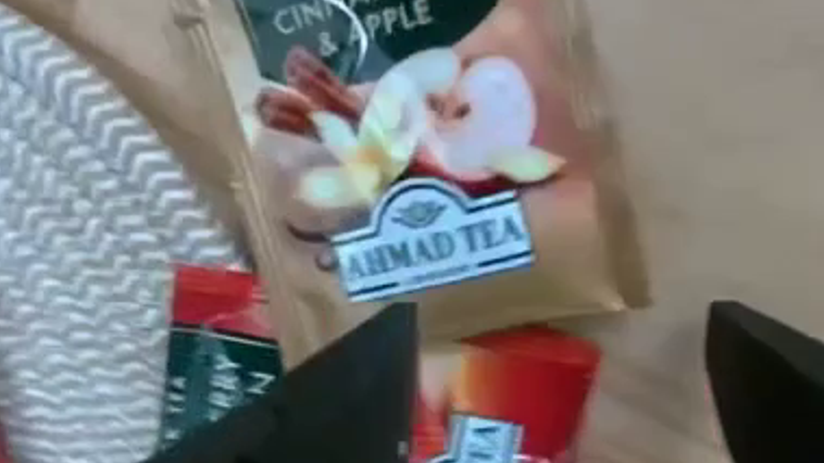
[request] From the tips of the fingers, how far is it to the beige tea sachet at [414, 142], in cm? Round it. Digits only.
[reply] 4
